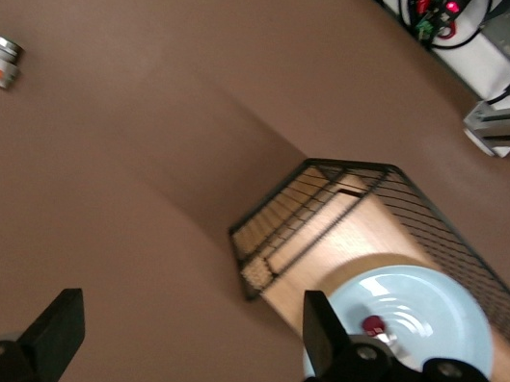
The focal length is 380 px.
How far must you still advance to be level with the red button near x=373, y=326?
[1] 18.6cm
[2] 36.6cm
[1] 18.6cm
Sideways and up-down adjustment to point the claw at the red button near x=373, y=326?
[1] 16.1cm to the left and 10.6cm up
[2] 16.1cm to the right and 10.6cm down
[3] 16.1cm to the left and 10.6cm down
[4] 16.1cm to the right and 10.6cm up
[2] 16.1cm to the right and 10.6cm down
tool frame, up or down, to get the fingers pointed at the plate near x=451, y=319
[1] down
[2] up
[1] down
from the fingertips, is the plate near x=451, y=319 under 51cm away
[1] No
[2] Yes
[2] Yes
